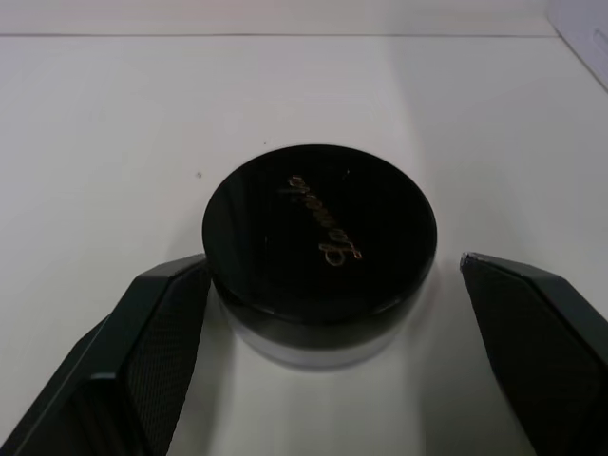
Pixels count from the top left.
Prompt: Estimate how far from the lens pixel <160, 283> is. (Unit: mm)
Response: Approximately 72 millimetres

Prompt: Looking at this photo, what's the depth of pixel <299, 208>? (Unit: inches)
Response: Approximately 3.3 inches

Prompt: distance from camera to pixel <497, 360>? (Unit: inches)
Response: Approximately 3.3 inches

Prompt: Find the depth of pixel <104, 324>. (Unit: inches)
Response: Approximately 2.4 inches

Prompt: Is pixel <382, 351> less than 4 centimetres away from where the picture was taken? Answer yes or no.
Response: No

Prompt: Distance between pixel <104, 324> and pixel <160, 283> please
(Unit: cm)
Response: Approximately 1.3 centimetres

